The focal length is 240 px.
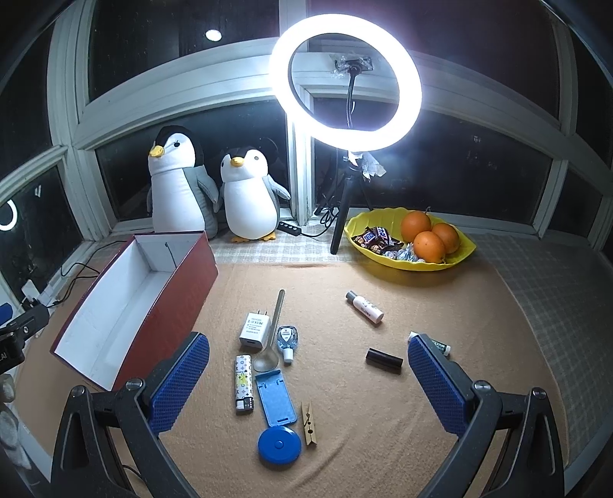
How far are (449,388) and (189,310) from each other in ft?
1.192

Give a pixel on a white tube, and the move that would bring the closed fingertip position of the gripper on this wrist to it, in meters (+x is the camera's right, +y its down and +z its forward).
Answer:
(364,307), offset (0.089, 0.028, 0.235)

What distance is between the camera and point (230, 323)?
1.193 ft

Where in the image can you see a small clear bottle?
[286,341]

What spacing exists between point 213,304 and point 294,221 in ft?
1.015

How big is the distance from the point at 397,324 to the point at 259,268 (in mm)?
279

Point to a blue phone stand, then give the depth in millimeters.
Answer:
[277, 398], 265 millimeters

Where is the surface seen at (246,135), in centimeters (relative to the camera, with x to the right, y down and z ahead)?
(-14.7, -31.4, 49.2)

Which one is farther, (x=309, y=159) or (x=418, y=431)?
(x=309, y=159)

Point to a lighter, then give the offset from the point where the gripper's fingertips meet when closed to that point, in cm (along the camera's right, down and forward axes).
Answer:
(242, 383), offset (-8.6, 11.7, 14.6)

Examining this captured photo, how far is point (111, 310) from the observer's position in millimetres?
331

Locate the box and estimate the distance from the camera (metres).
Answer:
(172, 307), 0.293 metres

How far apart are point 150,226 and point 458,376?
2.604 feet

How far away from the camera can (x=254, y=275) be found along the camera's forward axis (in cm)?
45.1

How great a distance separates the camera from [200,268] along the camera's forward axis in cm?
38.0

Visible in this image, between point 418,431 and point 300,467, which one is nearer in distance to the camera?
point 300,467

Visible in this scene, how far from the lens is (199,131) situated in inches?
18.75

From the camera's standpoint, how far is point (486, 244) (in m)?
0.525

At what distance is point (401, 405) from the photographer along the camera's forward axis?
0.252 meters

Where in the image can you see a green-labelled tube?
(441, 347)

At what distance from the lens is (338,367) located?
303mm

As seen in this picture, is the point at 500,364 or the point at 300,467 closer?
the point at 300,467

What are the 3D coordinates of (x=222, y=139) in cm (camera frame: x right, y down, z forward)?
(-20.9, -31.1, 49.6)
